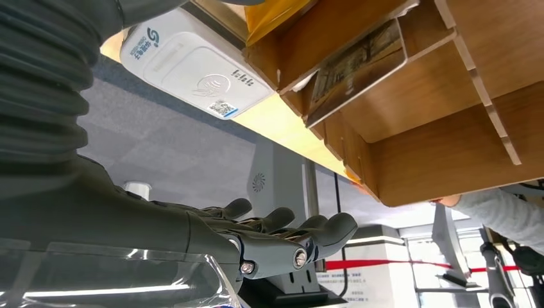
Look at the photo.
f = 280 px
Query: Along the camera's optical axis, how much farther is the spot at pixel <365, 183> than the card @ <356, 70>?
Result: approximately 0.091 m
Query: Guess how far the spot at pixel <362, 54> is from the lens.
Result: approximately 0.135 m
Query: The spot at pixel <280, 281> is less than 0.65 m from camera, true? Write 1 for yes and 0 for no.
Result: 0
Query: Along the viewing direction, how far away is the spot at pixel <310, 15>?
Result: approximately 0.174 m
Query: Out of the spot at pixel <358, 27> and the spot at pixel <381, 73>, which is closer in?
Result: the spot at pixel <381, 73>
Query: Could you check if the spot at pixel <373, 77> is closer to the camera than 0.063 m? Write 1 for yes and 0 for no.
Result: 0
